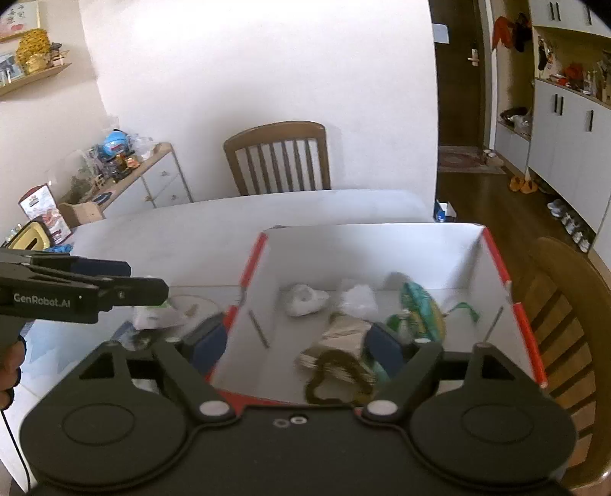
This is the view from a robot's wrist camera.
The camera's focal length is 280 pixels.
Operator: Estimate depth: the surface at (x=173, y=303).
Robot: ~441 millimeters
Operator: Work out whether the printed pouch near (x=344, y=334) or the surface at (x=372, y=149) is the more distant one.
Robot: The surface at (x=372, y=149)
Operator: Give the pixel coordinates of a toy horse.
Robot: I can't find the toy horse in this picture.
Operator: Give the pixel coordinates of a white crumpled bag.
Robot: (x=357, y=300)
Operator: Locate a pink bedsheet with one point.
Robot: This image doesn't seem to have a pink bedsheet in it.
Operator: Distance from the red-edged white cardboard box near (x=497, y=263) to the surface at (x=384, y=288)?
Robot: ~164 millimeters
